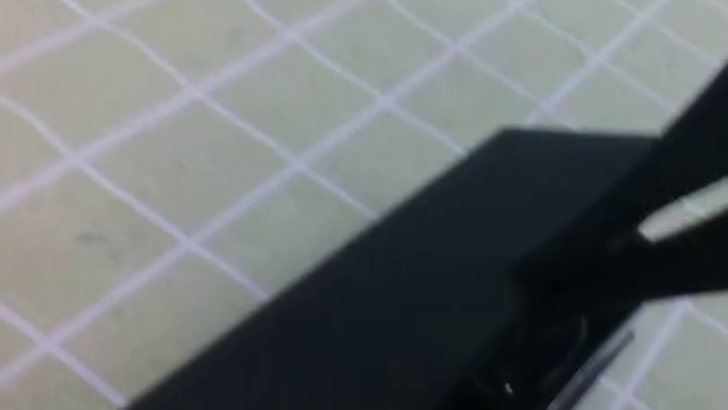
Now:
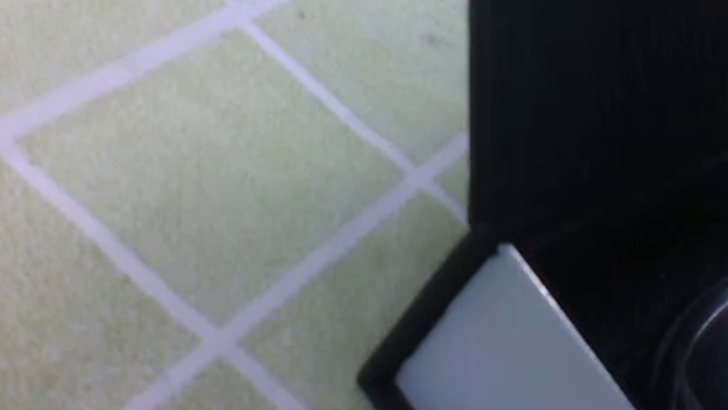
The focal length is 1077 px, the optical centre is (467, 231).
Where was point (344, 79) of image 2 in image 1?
[3, 282]
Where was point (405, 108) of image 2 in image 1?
[51, 295]
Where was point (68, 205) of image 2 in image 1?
out of view
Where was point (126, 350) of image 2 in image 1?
out of view
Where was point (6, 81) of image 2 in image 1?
out of view
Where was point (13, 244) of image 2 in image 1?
out of view
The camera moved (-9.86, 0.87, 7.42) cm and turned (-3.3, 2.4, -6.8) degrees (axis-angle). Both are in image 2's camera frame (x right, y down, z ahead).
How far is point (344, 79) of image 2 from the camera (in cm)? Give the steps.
In image 1: (3, 282)
Lens distortion: small
With the camera's turn undone = (3, 282) rotated by (3.3, -2.4, 6.8) degrees = (-51, 161)
Shift in x = -51 - 344 = -395 px
Pixels from centre = -51 - 467 = -518 px
Depth = (focal length * move right - pixels from centre * move ahead) / shift = (1077 * (-9.86) - (-518) * 7.42) / (-395) = (-10619.22 - (-3843.56)) / (-395) = -6775.66 / (-395) = 17.2 cm
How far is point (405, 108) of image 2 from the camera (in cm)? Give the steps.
In image 1: (51, 295)
Lens distortion: small
With the camera's turn undone = (51, 295) rotated by (3.3, -2.4, 6.8) degrees = (-3, 180)
Shift in x = -3 - 405 = -408 px
Pixels from centre = -3 - 467 = -470 px
Depth = (focal length * move right - pixels from centre * move ahead) / shift = (1077 * (-9.86) - (-470) * 7.42) / (-408) = (-10619.22 - (-3487.4)) / (-408) = -7131.82 / (-408) = 17.5 cm
